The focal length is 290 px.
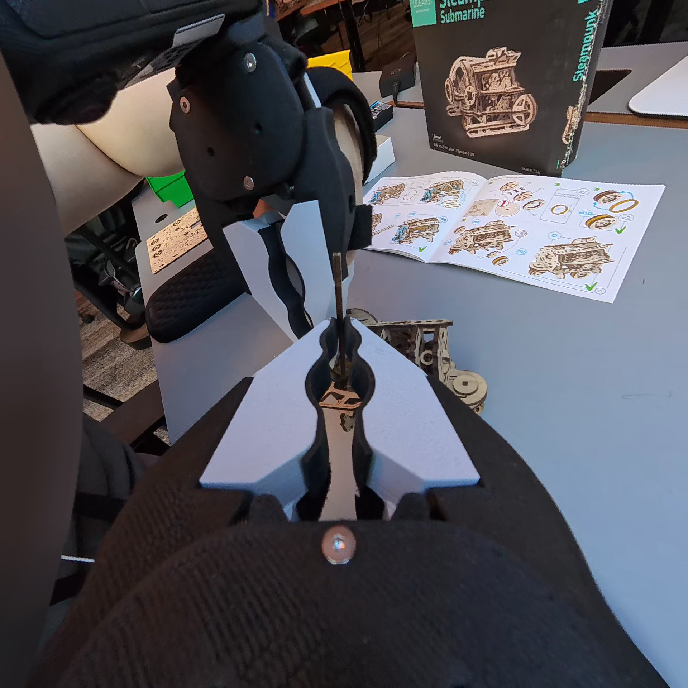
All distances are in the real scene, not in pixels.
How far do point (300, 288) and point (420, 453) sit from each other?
0.142m

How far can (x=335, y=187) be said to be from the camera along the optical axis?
0.127 meters

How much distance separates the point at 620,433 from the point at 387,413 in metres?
0.177

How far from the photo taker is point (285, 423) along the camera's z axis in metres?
0.078

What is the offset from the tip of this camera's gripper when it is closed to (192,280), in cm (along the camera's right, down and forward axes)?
(-21.4, -7.8, 25.9)

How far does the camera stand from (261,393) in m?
0.088

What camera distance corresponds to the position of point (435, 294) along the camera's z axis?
0.897ft

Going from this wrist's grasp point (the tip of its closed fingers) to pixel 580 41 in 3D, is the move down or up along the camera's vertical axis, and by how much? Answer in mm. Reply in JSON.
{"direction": "up", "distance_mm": 215}

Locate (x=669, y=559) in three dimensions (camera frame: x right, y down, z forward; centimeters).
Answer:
(15.5, 10.3, 13.7)

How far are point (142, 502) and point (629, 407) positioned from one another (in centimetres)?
24.4

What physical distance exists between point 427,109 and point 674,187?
0.914 ft

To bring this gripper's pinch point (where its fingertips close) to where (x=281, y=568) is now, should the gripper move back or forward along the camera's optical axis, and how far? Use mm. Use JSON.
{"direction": "back", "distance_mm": 106}

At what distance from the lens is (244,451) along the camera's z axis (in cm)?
7.1

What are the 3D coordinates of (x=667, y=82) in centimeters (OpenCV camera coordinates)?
(35.6, -28.7, 31.8)

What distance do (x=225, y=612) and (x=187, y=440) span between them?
4.1 centimetres

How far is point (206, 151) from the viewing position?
13.9 cm

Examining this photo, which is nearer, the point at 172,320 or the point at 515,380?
the point at 515,380

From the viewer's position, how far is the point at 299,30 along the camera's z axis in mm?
2999

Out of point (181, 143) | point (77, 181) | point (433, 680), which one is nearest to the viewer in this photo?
point (433, 680)

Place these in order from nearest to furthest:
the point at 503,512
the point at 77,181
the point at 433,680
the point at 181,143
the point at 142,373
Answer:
1. the point at 433,680
2. the point at 503,512
3. the point at 181,143
4. the point at 77,181
5. the point at 142,373

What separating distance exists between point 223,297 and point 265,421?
0.339 metres

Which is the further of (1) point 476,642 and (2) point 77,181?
(2) point 77,181

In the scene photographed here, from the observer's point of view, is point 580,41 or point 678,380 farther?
point 580,41

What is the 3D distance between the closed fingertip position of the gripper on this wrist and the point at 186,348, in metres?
0.288

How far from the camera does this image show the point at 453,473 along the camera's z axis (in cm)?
6.6

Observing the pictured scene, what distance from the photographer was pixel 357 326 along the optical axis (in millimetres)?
123

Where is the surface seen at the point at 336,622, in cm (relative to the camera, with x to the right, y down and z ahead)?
(-0.1, 4.0, 4.2)
